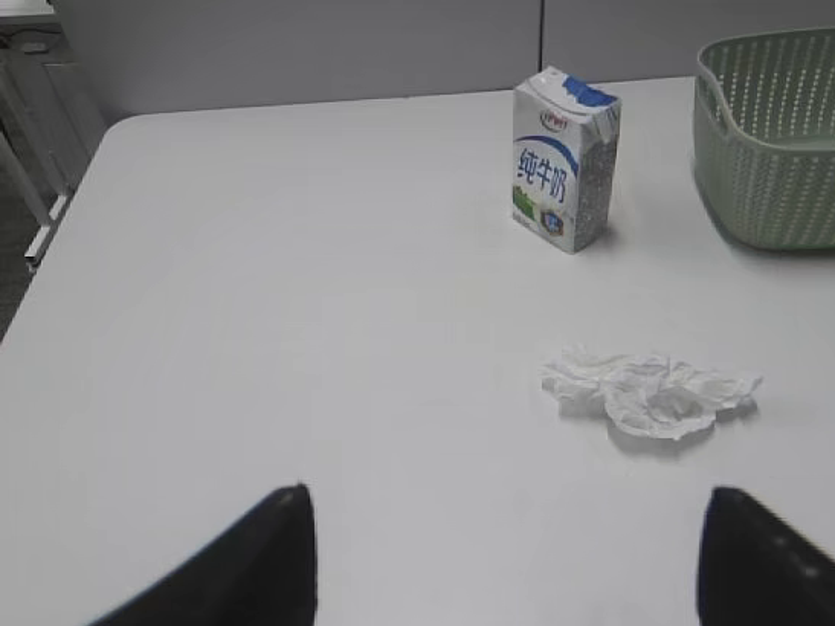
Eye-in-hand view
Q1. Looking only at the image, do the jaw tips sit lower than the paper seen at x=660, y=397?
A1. Yes.

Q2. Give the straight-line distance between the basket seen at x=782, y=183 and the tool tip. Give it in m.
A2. The basket is 0.415 m away.

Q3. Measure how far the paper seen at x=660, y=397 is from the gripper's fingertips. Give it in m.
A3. approx 0.320 m

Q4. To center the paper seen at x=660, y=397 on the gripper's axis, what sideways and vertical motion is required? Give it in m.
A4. Go 0.091 m to the right and 0.106 m down.

